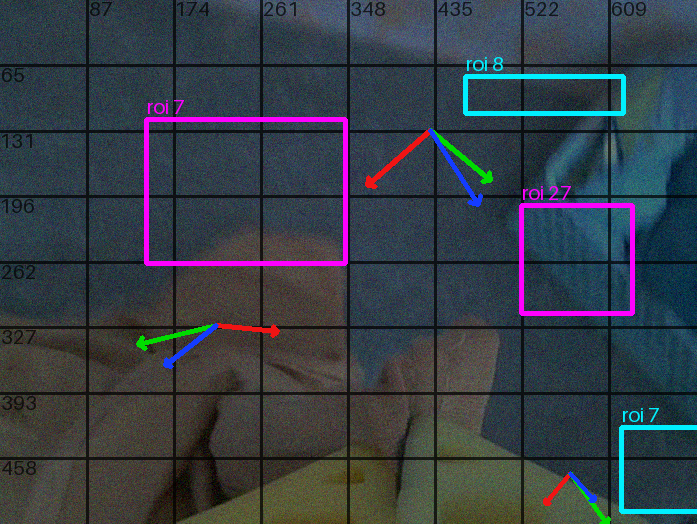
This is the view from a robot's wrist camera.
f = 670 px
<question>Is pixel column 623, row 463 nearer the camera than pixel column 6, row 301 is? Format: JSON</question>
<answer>{"value": false}</answer>
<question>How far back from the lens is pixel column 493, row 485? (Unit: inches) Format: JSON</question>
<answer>{"value_in": 2.8}</answer>
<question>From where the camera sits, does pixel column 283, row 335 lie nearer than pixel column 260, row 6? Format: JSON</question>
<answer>{"value": true}</answer>
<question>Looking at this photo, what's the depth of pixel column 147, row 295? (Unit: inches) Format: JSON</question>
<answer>{"value_in": 18.0}</answer>
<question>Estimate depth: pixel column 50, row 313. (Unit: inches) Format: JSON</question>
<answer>{"value_in": 17.1}</answer>
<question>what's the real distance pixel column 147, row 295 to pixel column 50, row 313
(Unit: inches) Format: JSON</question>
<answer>{"value_in": 2.3}</answer>
